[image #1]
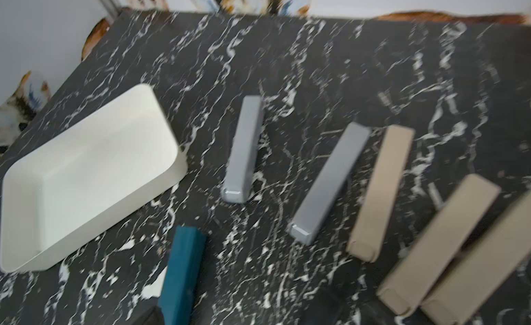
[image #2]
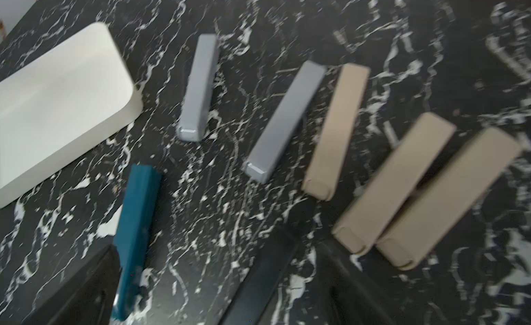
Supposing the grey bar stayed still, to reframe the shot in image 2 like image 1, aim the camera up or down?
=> up
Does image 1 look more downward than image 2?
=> no
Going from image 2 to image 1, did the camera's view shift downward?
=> no
